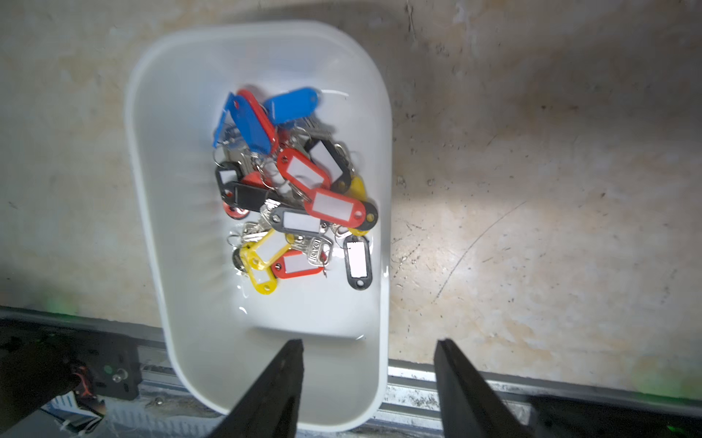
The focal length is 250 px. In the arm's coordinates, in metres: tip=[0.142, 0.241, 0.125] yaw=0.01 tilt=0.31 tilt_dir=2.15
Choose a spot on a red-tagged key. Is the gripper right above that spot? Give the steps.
Red-tagged key: at (298, 169)
Where the gripper would land: (375, 286)
Error right in the picture ≈ -0.069 m
Error up in the picture ≈ 0.062 m
Picture right, in the arm's axes = (cos(yaw), sin(yaw)) = (cos(0.01), sin(0.01)) = (1.000, 0.010)
Picture up, in the arm's axes = (-sin(yaw), cos(yaw)) = (-0.010, 1.000)
Move = error right × picture right + error up × picture up = -0.069 × (1.000, 0.010) + 0.062 × (-0.010, 1.000) = (-0.070, 0.061) m
Target = tip + move = (0.142, 0.241) + (-0.070, 0.061) = (0.072, 0.302) m
Distance to move = √((-0.070)² + 0.061²) = 0.093 m
Lined up (within 0.02 m)? 0.093 ≥ 0.02, so no
